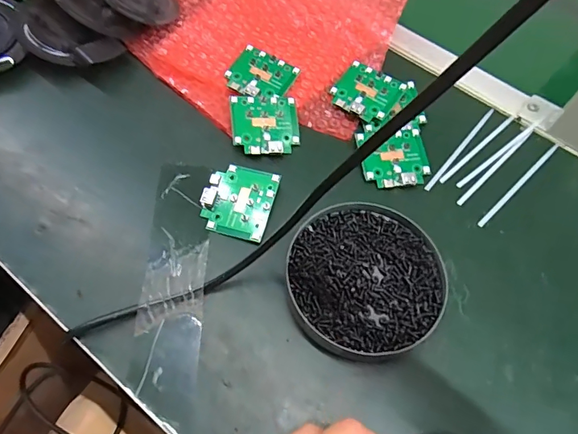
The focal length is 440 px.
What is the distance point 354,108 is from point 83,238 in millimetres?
253

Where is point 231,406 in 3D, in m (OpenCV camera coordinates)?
(-0.037, 0.123, 0.285)

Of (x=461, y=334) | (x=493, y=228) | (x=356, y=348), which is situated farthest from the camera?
(x=493, y=228)

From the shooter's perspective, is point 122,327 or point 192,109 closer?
point 122,327

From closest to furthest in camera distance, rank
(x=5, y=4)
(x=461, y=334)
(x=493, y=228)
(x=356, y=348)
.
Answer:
1. (x=356, y=348)
2. (x=461, y=334)
3. (x=493, y=228)
4. (x=5, y=4)

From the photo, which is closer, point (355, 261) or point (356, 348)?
point (356, 348)

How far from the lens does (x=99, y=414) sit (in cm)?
41.7

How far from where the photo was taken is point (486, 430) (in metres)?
0.286

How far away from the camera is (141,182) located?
0.360m

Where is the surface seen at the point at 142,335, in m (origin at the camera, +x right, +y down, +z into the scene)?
(-0.100, 0.080, 0.300)

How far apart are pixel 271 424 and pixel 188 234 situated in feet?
0.485

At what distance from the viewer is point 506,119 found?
42.8 cm

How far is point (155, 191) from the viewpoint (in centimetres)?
35.8

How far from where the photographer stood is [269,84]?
0.406 m

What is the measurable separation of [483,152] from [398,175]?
3.61 inches

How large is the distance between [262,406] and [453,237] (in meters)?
0.197

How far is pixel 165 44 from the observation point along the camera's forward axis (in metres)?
0.411

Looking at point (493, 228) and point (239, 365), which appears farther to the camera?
point (493, 228)

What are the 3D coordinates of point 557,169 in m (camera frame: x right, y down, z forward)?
(0.243, -0.043, 0.404)

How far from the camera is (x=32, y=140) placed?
0.378m

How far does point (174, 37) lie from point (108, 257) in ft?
0.729

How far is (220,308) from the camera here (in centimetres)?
31.3

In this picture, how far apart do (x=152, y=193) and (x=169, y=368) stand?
0.139 meters
